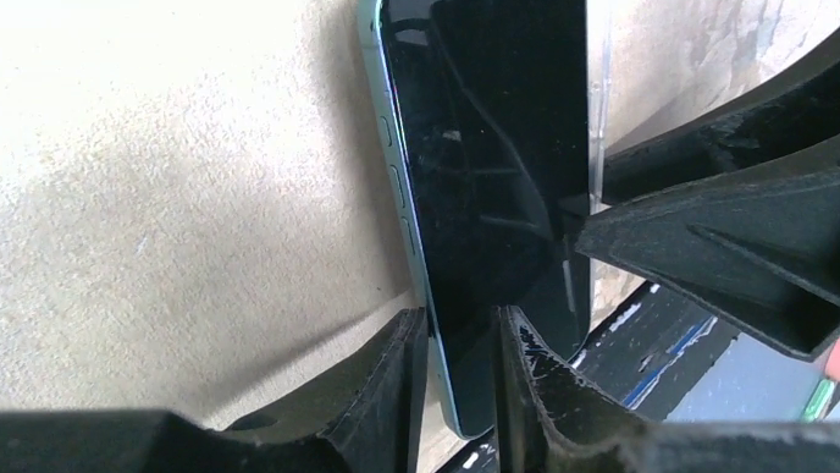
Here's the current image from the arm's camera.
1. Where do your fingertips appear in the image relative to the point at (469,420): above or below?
above
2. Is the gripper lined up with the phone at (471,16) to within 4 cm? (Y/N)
N
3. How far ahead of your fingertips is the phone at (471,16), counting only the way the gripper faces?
4.1 cm
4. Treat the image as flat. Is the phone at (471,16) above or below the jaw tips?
above
